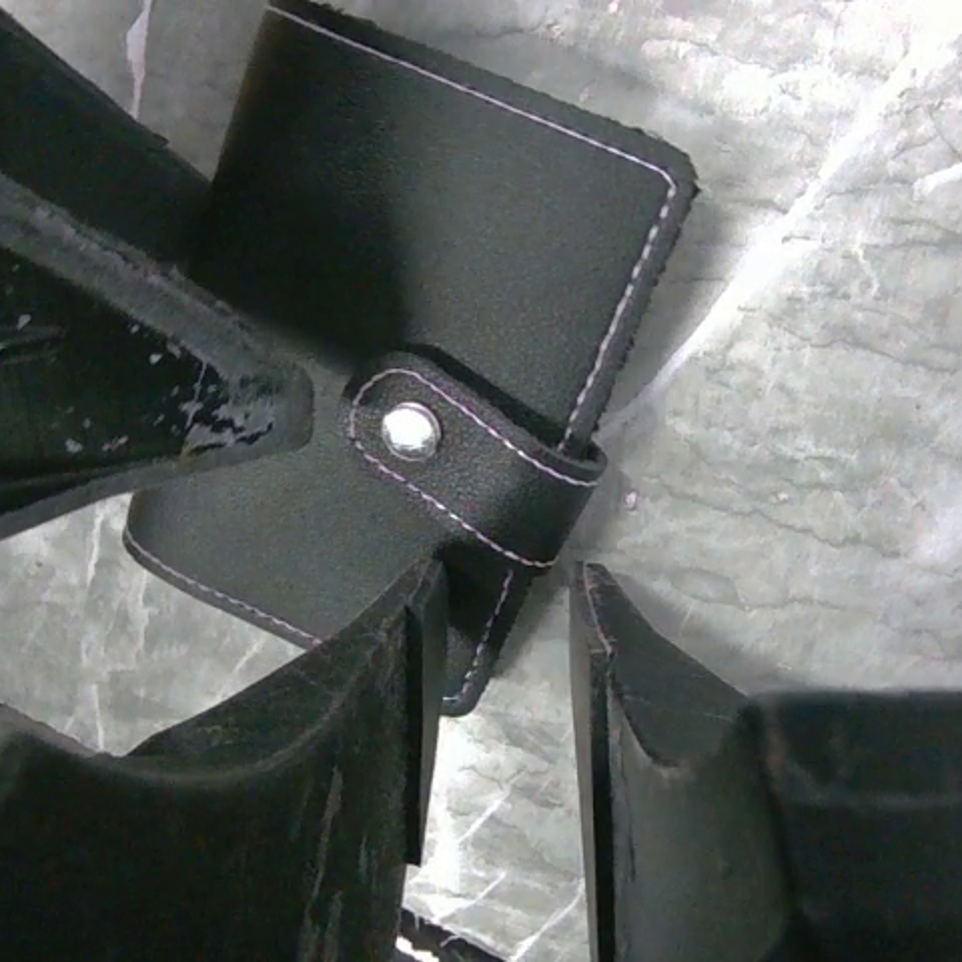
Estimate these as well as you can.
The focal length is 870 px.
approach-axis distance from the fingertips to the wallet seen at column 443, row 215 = 3.1 cm
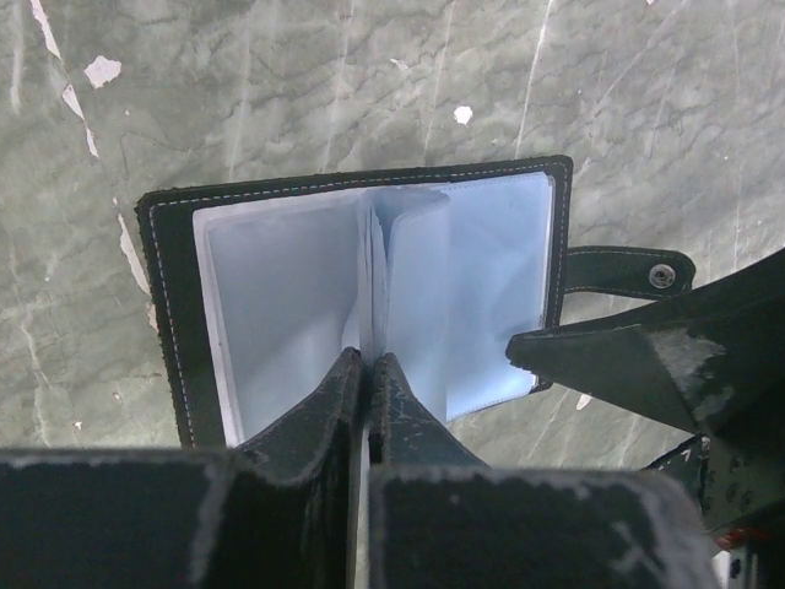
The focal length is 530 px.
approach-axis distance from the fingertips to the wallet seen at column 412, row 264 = 2.7 cm
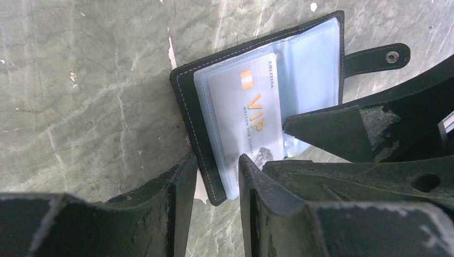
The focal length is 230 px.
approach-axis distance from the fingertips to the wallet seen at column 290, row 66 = 5.8 cm
